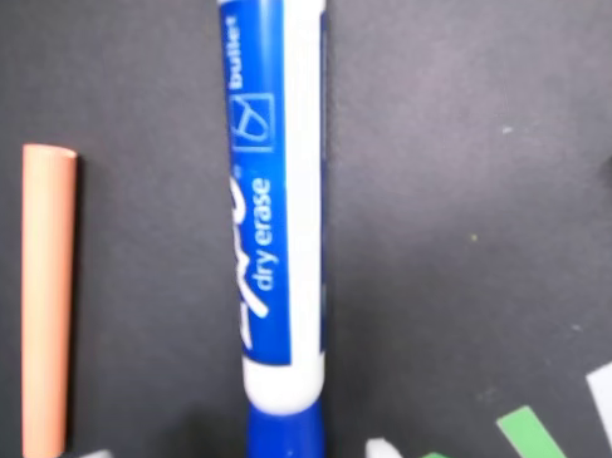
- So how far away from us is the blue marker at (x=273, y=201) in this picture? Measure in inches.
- 3.0in or so.
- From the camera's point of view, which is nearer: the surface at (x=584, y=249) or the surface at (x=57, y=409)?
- The surface at (x=584, y=249), it seems.
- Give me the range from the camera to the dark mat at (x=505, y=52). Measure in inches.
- Somewhere near 3.1in.
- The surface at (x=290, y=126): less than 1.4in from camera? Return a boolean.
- False
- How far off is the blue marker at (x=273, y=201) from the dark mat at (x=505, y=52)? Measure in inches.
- roughly 1.9in
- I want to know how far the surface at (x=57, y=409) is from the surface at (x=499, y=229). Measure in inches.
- 4.6in or so.
